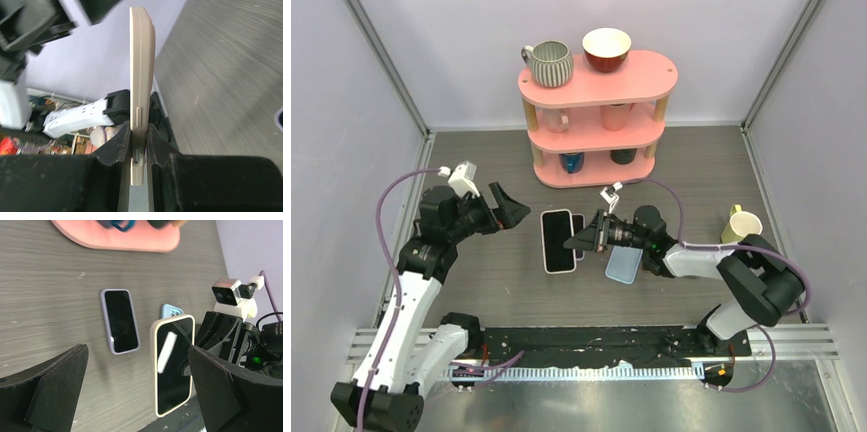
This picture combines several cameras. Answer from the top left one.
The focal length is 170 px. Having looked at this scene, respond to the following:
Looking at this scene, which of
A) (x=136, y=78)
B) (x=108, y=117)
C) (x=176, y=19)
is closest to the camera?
(x=136, y=78)

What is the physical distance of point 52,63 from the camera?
0.668m

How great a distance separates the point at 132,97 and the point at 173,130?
1.084 feet

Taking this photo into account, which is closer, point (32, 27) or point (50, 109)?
point (32, 27)

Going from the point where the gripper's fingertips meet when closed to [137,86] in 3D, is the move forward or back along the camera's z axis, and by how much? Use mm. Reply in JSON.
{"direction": "back", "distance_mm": 51}

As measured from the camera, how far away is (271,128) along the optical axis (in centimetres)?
21.3

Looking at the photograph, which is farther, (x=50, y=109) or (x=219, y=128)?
(x=50, y=109)

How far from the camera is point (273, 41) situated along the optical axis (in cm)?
23.7

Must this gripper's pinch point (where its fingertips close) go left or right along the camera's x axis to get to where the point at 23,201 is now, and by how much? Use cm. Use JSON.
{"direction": "left", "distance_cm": 1.7}

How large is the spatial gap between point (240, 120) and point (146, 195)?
0.327m

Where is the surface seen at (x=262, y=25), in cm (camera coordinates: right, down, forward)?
(18.2, -12.2, 25.9)

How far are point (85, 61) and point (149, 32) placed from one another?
64.5 cm

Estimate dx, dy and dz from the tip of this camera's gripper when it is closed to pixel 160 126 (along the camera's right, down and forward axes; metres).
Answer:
(0.051, 0.036, 0.313)

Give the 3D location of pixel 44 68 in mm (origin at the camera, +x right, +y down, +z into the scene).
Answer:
(-386, -149, 679)

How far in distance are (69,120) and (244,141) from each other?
0.396 meters

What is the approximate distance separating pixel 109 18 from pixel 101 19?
1.206ft

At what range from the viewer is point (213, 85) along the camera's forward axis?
327 millimetres

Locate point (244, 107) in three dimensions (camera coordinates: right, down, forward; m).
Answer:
(0.152, 0.002, 0.256)

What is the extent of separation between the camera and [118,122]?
437 mm

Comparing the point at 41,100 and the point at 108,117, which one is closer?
the point at 108,117

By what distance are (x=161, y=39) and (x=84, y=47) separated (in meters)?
0.286

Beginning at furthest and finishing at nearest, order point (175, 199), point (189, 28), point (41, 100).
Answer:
point (41, 100) > point (189, 28) > point (175, 199)

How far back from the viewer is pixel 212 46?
356 millimetres

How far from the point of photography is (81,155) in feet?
0.111

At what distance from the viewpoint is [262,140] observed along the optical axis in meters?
0.219

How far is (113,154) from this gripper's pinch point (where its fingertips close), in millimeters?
72

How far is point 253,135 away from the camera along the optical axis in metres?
0.232
